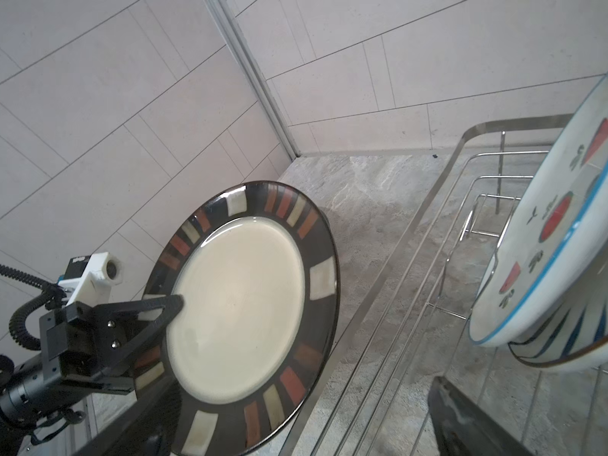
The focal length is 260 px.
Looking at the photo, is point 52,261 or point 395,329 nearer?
point 395,329

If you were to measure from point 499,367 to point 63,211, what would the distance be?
2.319 ft

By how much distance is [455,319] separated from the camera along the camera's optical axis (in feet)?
0.942

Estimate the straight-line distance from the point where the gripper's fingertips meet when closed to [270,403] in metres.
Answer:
0.098

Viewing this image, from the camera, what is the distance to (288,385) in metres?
0.168

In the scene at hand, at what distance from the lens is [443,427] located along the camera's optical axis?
0.078 meters

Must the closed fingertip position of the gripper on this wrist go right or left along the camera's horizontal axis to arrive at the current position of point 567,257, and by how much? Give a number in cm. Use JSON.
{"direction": "right", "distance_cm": 13.0}

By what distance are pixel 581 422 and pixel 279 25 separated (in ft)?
2.305

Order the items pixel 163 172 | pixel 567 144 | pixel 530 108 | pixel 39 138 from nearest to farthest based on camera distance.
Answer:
1. pixel 567 144
2. pixel 530 108
3. pixel 39 138
4. pixel 163 172

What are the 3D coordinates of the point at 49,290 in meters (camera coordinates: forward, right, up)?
(0.258, -0.268, -0.061)

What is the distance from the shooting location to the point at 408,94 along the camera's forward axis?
49.7 centimetres

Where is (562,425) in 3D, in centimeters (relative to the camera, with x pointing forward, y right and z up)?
(20.1, 20.8, -14.8)

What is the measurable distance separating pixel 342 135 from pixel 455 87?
0.264 m

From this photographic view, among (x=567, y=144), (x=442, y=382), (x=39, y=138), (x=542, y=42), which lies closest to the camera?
(x=442, y=382)

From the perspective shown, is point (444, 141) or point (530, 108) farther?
point (444, 141)

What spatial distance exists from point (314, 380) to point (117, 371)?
0.193 m

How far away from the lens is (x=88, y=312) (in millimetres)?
233

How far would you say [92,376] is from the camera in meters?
0.211

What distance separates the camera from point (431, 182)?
44.9 centimetres

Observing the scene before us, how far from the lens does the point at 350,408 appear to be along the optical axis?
0.893 ft

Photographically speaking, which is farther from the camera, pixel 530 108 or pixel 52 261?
pixel 52 261

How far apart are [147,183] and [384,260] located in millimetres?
523

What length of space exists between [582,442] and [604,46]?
0.401 m

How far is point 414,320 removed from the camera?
12.05 inches

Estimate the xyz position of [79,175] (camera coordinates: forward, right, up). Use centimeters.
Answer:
(49.0, -43.4, 9.4)

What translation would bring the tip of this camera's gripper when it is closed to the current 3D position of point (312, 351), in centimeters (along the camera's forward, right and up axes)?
(7.9, 0.9, -2.2)

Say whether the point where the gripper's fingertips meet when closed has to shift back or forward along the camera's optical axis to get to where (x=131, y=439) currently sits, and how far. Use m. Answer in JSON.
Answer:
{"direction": "back", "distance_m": 0.028}
